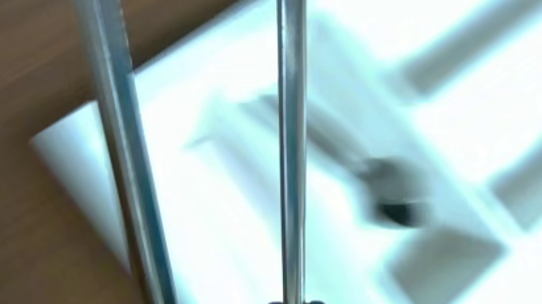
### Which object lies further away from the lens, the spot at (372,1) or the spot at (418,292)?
spot at (372,1)

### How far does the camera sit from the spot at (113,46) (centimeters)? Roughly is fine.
31

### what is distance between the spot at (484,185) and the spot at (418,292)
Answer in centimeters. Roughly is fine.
9

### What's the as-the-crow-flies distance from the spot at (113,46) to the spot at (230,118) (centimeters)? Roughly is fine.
10

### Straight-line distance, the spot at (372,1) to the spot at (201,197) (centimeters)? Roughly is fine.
19

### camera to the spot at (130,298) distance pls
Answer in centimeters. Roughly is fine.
27

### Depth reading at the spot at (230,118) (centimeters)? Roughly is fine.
30

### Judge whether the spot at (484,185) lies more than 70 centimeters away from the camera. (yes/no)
no

